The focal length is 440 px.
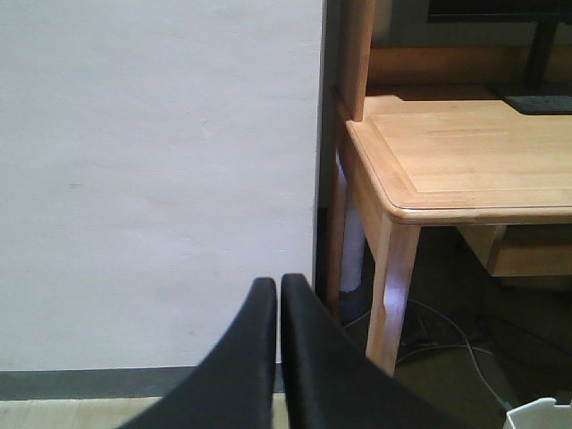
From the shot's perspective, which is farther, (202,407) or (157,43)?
(157,43)

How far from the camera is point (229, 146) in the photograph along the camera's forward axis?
2.611ft

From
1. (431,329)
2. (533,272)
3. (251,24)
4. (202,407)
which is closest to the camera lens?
(202,407)

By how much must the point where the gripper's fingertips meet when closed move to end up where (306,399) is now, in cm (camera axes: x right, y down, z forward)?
(0.4, 0.0, -5.4)

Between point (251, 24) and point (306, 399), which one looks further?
point (251, 24)

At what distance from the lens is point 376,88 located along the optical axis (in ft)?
3.143

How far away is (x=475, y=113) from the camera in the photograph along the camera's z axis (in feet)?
2.651

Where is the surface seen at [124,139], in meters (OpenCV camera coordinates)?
(-0.269, -0.099, 0.783)

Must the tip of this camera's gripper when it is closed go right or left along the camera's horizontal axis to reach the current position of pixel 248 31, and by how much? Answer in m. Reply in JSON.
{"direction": "left", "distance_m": 0.047}

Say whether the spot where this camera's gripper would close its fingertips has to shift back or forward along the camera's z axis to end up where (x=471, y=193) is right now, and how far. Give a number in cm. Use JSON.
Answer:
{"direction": "forward", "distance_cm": 44.3}

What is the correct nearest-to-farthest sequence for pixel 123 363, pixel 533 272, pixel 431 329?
pixel 533 272, pixel 123 363, pixel 431 329

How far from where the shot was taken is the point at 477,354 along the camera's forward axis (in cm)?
125.9

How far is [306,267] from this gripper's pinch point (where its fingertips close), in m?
0.832

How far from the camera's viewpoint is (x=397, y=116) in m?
0.805

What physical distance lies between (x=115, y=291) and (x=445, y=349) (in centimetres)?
91.5

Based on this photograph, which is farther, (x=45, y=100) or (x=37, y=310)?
(x=37, y=310)

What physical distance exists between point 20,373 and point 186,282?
19.51 inches

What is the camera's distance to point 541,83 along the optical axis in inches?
36.08

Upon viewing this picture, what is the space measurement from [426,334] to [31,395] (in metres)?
1.077

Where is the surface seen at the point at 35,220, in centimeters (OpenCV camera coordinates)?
(-46.8, 4.7, 86.1)

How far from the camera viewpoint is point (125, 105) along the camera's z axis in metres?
0.752

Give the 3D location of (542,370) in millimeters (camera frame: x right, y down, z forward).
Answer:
(717, 472, 1208)

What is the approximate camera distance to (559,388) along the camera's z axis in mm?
1158

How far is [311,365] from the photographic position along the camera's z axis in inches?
2.99

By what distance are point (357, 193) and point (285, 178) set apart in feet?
0.518

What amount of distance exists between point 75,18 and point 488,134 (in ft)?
2.207

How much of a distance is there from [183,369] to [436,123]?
80.4cm
